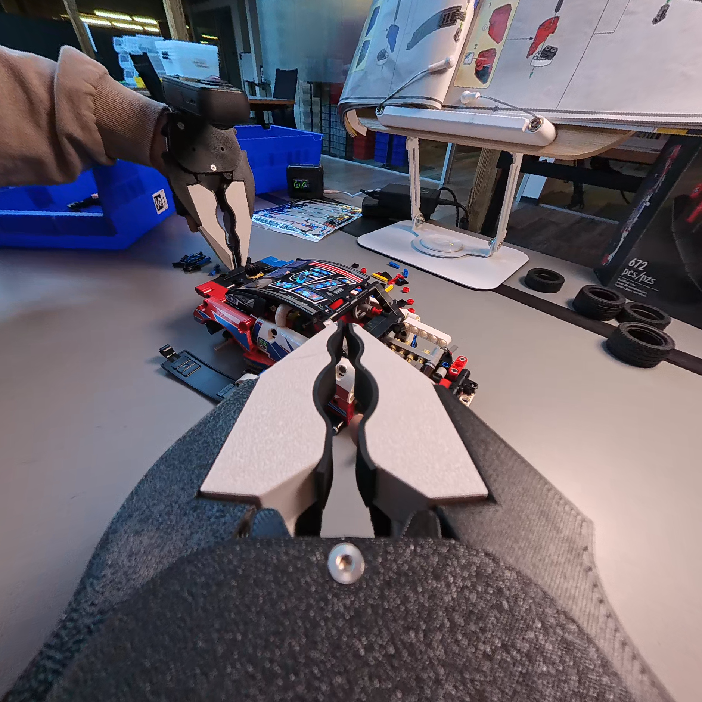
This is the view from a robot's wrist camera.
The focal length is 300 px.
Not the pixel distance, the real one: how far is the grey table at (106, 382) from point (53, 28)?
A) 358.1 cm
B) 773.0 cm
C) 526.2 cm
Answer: B
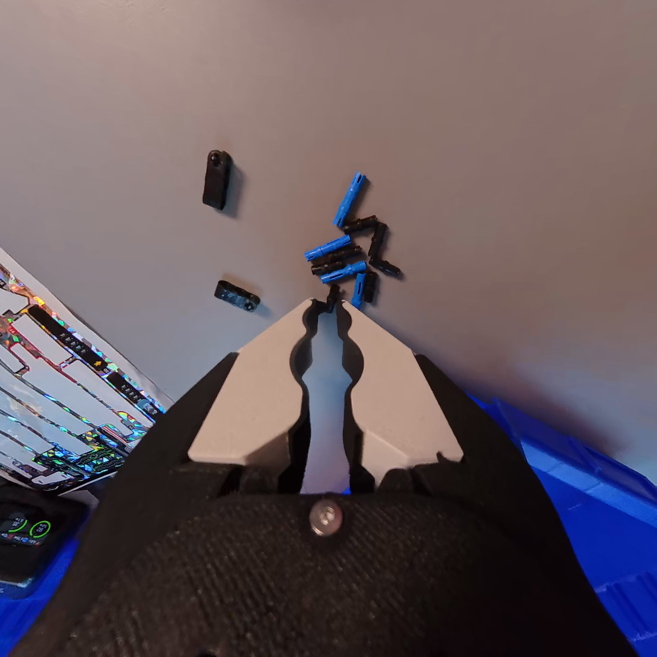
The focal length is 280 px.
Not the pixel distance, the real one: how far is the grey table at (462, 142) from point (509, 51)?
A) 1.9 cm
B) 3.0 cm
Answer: B
